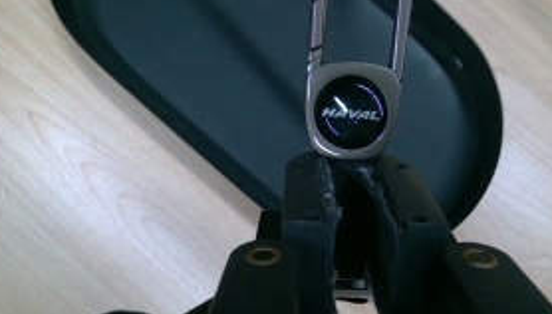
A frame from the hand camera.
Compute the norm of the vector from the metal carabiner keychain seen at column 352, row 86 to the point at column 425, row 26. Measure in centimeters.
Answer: Approx. 20.3 centimeters
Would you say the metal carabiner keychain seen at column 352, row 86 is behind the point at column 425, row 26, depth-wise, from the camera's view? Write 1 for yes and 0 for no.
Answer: 0
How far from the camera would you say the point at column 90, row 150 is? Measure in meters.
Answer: Approx. 0.276 meters
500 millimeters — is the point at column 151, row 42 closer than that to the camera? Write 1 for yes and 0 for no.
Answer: 1
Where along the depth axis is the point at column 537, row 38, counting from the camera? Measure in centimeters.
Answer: Approx. 27.3 centimeters
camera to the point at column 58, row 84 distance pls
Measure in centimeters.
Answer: Approx. 28.0 centimeters
